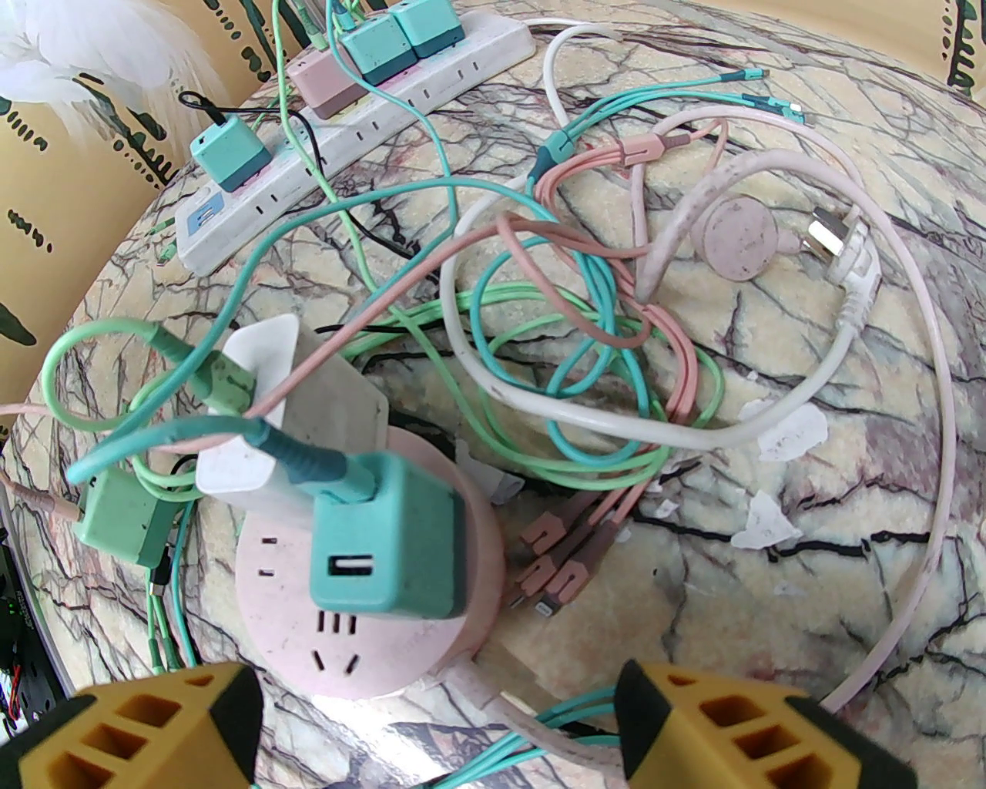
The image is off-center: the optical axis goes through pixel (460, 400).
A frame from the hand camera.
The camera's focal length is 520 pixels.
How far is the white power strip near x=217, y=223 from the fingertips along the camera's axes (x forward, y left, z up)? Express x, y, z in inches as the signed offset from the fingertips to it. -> (8.7, 6.1, 6.6)
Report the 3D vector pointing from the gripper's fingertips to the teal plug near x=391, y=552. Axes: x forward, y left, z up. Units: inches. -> (0.9, 0.6, 0.6)
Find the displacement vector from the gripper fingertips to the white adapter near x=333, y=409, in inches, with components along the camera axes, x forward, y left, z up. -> (2.5, 1.4, 1.8)
